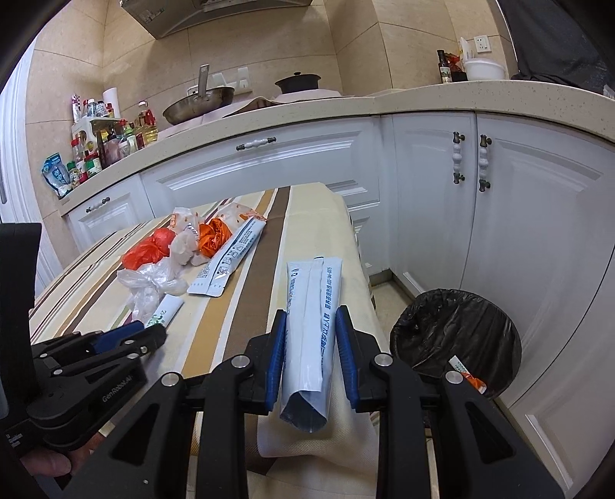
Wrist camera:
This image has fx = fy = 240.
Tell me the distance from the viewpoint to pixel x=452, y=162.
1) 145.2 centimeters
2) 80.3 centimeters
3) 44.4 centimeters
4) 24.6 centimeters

3

